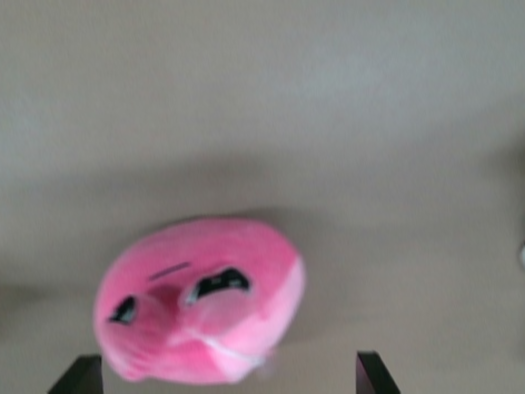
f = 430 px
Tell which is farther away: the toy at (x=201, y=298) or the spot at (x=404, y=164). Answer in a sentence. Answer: It's the spot at (x=404, y=164).
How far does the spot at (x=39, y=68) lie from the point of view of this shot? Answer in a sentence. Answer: The spot at (x=39, y=68) sits about 17in away.
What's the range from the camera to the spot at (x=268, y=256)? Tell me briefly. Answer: About 14in.
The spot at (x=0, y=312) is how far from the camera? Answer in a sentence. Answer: It's roughly 19in from the lens.
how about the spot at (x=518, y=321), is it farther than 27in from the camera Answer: No
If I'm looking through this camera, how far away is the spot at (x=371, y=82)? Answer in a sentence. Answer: I'd say 16in.
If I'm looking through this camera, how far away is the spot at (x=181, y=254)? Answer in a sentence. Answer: The depth is 13in.
